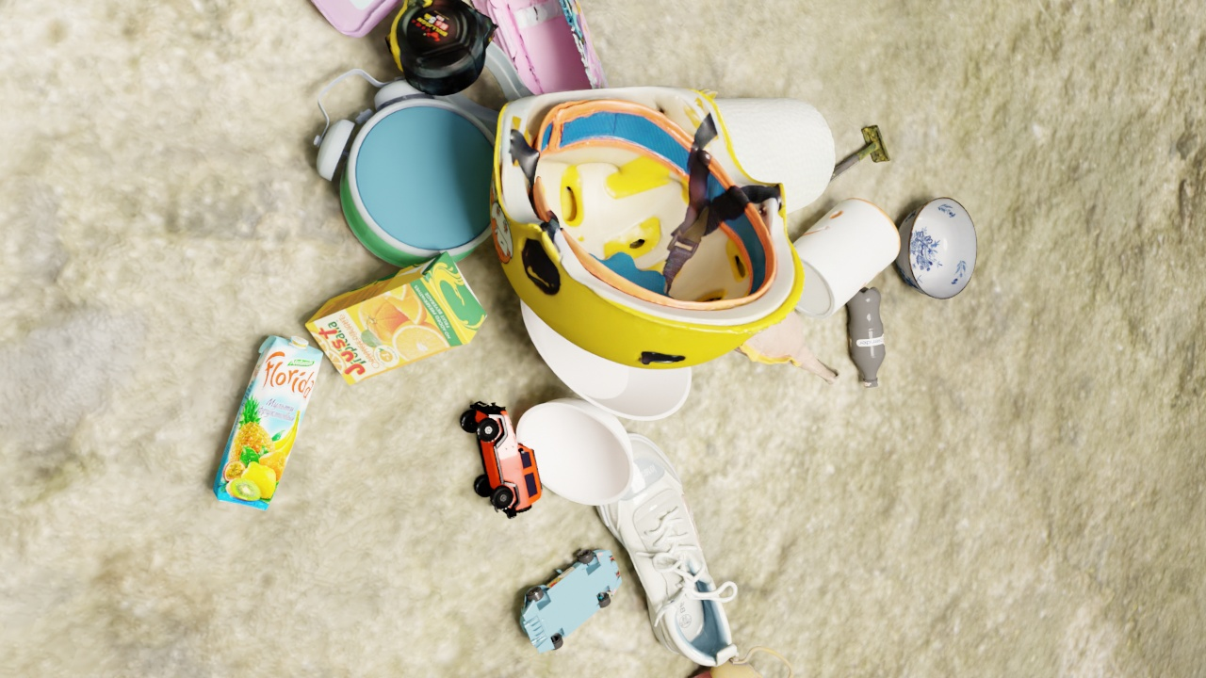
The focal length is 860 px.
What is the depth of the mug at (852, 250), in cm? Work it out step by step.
Opposite edges: (796, 309), (893, 222)
Actual span ≈ 13.4 cm
Span in pixels = √((893 − 796)² + (309 − 222)²) = 130 px
Distance = focal length × actual span / span in pixels = 860 × 13.4 / 130 = 88.6 cm
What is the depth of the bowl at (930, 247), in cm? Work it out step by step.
Opposite edges: (938, 197), (938, 298)
Actual span ≈ 11.4 cm
Span in pixels = 298 − 197 = 101 px
Distance = focal length × actual span / span in pixels = 860 × 11.4 / 101 = 97.1 cm
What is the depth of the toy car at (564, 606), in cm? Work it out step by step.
Opposite edges: (524, 632), (612, 554)
Actual span ≈ 10.7 cm
Span in pixels = √((612 − 524)² + (632 − 554)²) = 118 px
Distance = focal length × actual span / span in pixels = 860 × 10.7 / 118 = 78.0 cm
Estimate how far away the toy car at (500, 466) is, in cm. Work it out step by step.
Opposite edges: (488, 403), (512, 517)
Actual span ≈ 9.9 cm
Span in pixels = √((512 − 488)² + (517 − 403)²) = 116 px
Distance = focal length × actual span / span in pixels = 860 × 9.9 / 116 = 73.4 cm
